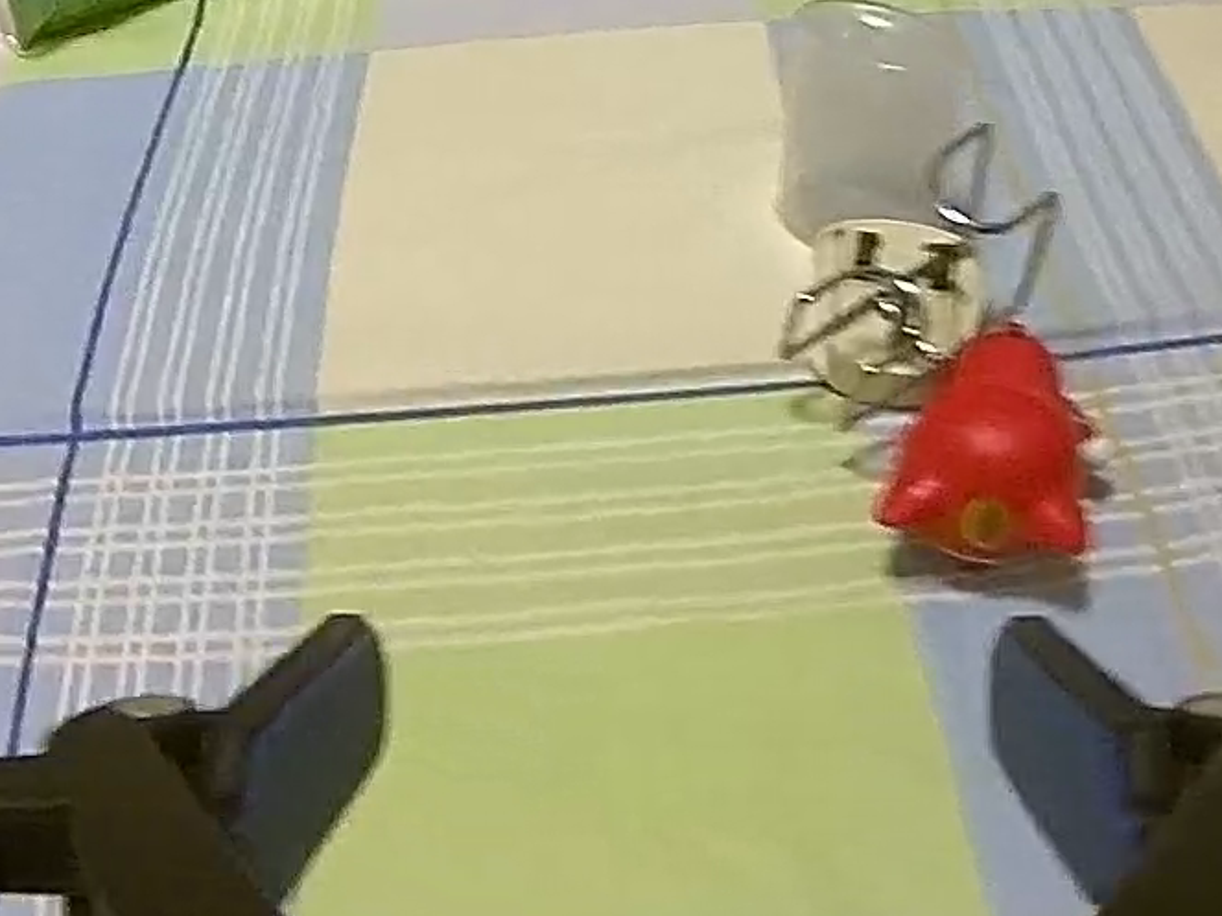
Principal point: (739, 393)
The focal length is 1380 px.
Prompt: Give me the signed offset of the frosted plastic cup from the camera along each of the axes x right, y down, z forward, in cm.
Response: (5.1, -6.1, 37.7)

